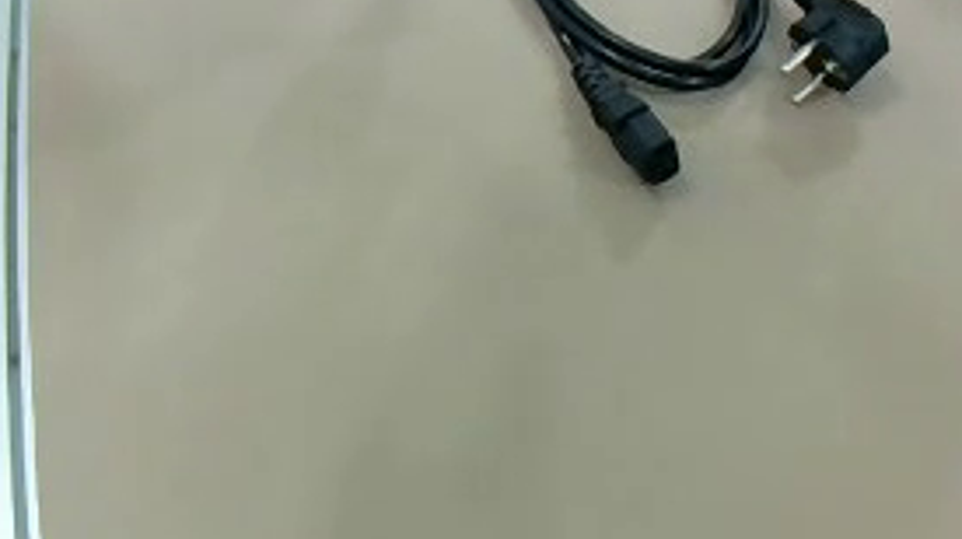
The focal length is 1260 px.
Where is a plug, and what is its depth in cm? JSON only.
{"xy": [841, 36], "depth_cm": 49.4}
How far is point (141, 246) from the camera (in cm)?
45.5
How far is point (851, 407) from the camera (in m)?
0.45
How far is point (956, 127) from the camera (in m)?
0.52
